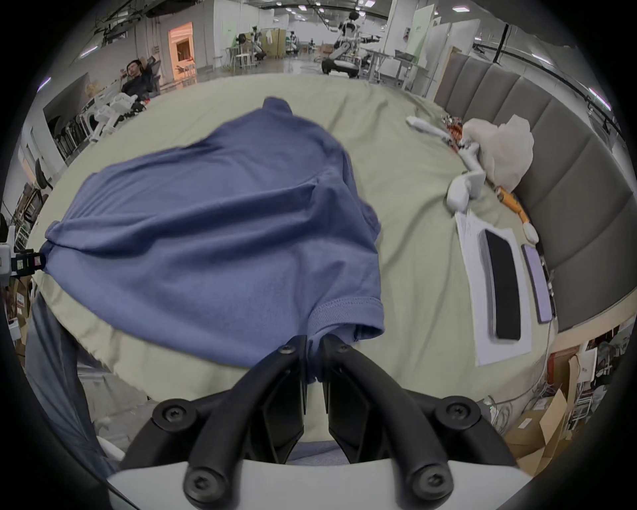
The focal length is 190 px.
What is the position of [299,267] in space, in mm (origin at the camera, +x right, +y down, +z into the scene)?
(-16, 10, 154)

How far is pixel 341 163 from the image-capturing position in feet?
0.74

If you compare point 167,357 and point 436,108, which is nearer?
point 167,357

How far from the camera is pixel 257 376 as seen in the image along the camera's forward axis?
61 millimetres

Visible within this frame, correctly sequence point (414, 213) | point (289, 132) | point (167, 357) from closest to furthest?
point (167, 357) < point (414, 213) < point (289, 132)

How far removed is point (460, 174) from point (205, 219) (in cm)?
45.0

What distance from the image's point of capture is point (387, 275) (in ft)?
0.56

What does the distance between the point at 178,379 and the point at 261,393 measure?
0.12 m

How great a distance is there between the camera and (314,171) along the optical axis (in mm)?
223

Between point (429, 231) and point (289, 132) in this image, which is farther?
point (289, 132)

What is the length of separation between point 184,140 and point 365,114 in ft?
1.30

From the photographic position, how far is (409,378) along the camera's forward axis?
12.6cm

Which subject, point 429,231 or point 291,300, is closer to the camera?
point 291,300

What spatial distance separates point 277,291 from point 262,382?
0.10 meters

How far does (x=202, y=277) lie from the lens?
149 millimetres

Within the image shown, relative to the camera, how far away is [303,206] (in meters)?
0.18

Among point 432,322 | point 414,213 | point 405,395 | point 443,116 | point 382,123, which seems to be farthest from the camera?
point 443,116

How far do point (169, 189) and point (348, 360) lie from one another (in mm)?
283

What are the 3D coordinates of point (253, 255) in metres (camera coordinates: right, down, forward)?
(-0.058, 0.000, 0.163)

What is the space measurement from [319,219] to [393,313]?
105 millimetres

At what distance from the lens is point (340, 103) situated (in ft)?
1.26

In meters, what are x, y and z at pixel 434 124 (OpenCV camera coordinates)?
(0.351, -0.397, 0.410)

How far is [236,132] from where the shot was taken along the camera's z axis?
246 mm
